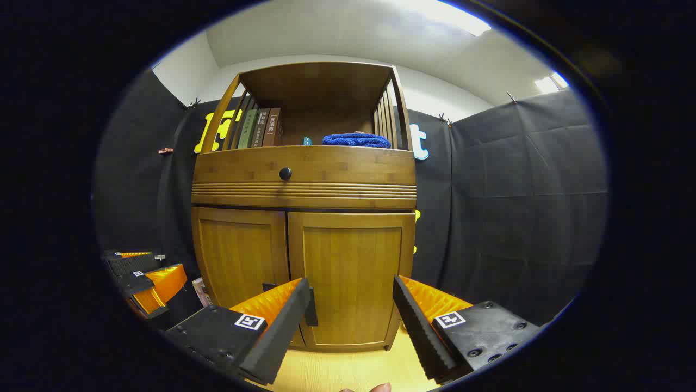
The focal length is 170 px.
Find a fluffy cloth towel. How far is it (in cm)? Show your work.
Position in the image: (356, 140)
Opposite edges: (323, 137), (389, 141)
Size in the image = sqrt((389 - 323)^2 + (141 - 137)^2) = 66 px
Physical size: about 18.5 cm
Distance = focal length * physical size / size in the image = 170 * 18.5 / 66 = 47.7 cm
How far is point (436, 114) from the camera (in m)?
1.211
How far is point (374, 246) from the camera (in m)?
0.350
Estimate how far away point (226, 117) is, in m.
0.708
